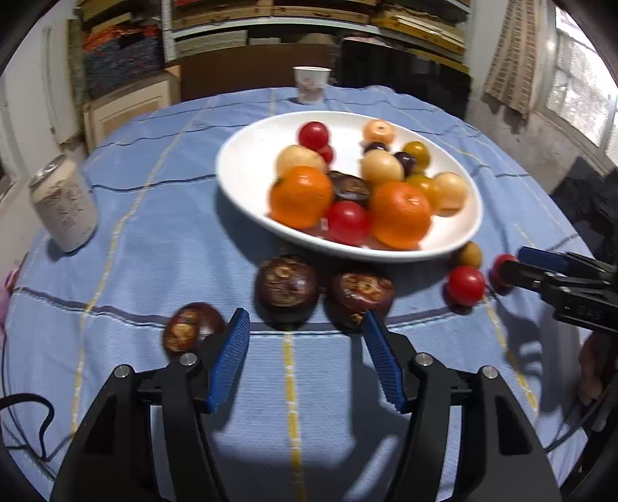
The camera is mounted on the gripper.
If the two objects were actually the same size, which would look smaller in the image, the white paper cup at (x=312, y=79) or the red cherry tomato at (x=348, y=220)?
the white paper cup
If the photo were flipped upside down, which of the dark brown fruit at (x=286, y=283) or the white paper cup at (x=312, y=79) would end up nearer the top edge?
the dark brown fruit
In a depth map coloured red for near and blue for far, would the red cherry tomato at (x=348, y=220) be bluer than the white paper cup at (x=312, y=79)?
no
